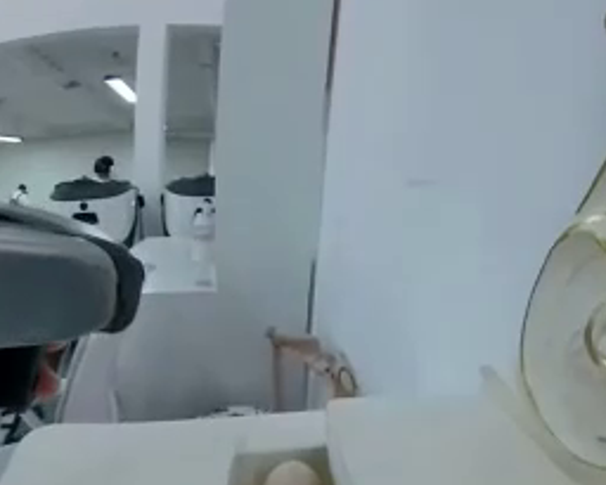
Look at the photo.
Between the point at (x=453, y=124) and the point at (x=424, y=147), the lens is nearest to the point at (x=453, y=124).
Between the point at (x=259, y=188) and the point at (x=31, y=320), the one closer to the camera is the point at (x=31, y=320).
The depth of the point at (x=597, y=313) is 0.14 metres.
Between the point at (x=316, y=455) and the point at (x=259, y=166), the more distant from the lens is the point at (x=259, y=166).
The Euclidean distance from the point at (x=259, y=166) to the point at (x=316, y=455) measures 0.75 metres.
